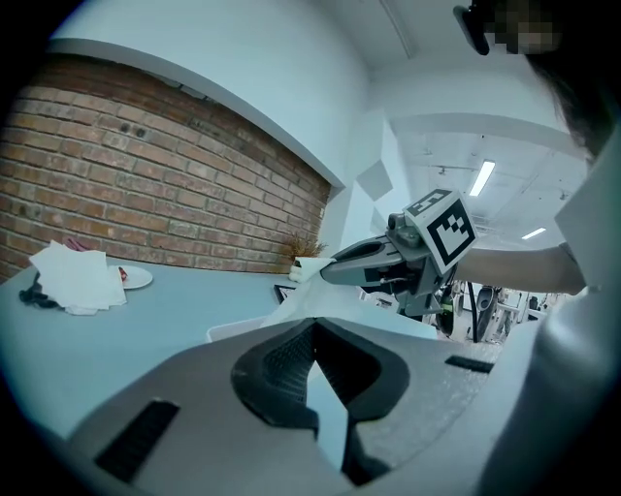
How far off is pixel (293,215) from whoever took this picture? 86.2 cm
Distance of pixel (307,239) from the lens? 99.1 cm
Depth of pixel (299,153) from the viewer? 71.2 cm
what is distance of pixel (201,190) to the camera 47.6 cm
How long would a straight line from pixel (293,215) to pixel (434,180) be? 374.7 cm
If I'm looking through this camera, how far away is pixel (253,194)? 65.2 cm
